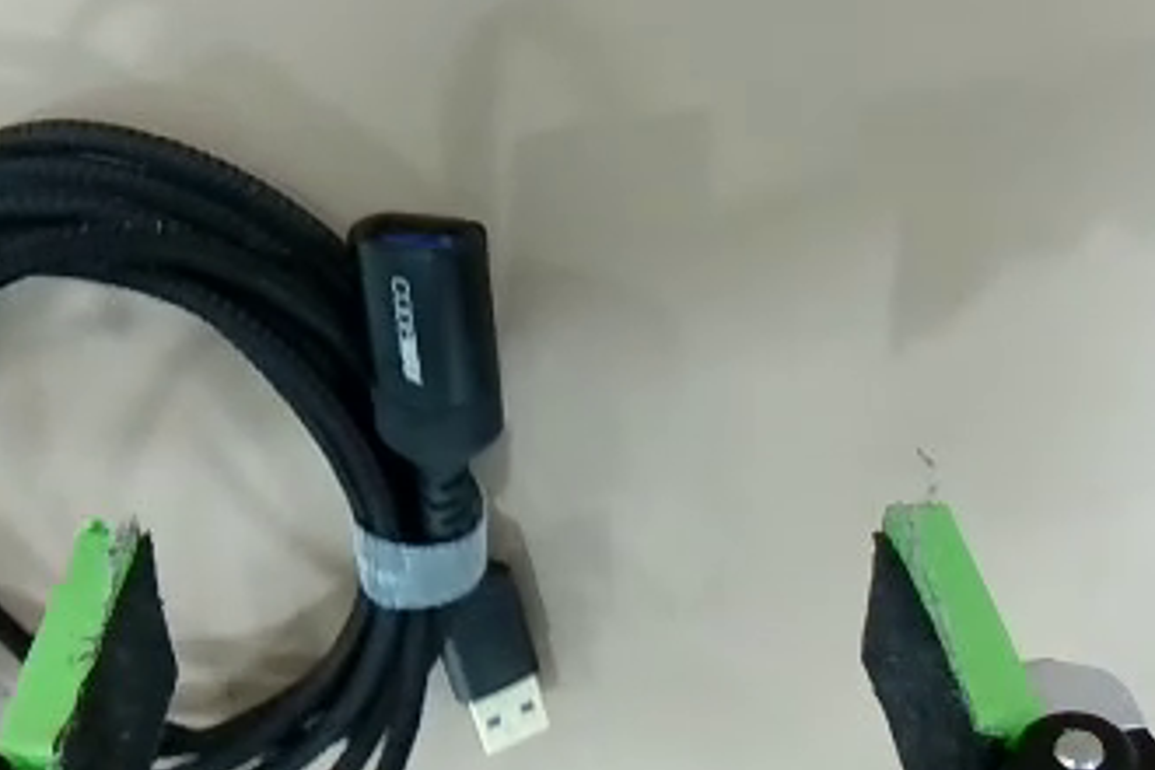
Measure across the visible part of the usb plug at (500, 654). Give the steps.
Actual size ≈ 1.4 cm
Edges: (445, 670), (533, 646)
Apparent size = √((533 - 445)² + (670 - 646)²) = 91 px
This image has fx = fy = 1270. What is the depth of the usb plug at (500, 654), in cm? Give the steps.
Distance = focal length · actual size / apparent size = 1270 · 1.4 / 91 = 19.5 cm
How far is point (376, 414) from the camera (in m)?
0.166
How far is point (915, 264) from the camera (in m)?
0.177
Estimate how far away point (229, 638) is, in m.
0.204
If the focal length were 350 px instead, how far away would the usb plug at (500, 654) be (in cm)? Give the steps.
Distance = focal length · actual size / apparent size = 350 · 1.4 / 91 = 5.4 cm
